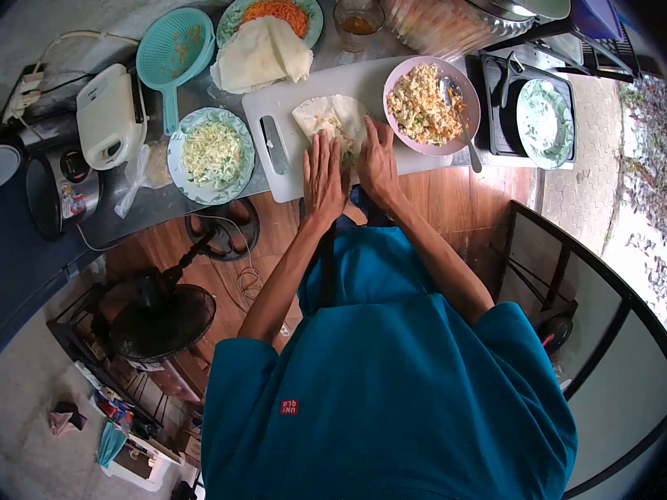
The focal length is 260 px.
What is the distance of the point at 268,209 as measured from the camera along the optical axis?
4.522 ft

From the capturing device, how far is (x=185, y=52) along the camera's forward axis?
1.161 ft

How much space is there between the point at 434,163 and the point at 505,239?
1231 mm

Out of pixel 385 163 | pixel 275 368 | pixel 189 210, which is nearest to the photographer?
pixel 275 368

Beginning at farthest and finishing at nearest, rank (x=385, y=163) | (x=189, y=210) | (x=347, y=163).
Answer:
(x=189, y=210) → (x=347, y=163) → (x=385, y=163)

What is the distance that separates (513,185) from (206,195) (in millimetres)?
1554

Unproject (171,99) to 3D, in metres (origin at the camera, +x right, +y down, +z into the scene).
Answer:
(-0.301, -0.292, 0.351)

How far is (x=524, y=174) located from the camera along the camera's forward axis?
1.18 m

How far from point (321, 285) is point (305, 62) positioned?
423mm

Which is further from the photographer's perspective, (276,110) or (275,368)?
(276,110)

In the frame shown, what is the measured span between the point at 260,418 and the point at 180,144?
54.8 cm

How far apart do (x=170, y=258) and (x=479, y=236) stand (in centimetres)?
205.2

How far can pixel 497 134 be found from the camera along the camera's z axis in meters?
0.42

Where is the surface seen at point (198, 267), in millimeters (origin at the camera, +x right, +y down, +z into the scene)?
(-904, 114, 1545)

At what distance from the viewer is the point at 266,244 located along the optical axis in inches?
57.74

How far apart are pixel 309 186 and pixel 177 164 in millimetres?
314

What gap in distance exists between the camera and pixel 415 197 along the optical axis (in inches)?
51.16

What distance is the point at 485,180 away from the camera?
3.986 ft

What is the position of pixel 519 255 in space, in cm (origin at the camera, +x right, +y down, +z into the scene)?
(115.7, 2.8, 127.4)

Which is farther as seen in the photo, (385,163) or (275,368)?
(385,163)

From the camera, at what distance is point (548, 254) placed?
1086 mm

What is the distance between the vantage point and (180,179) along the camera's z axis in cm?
49.3

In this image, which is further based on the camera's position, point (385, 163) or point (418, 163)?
point (418, 163)
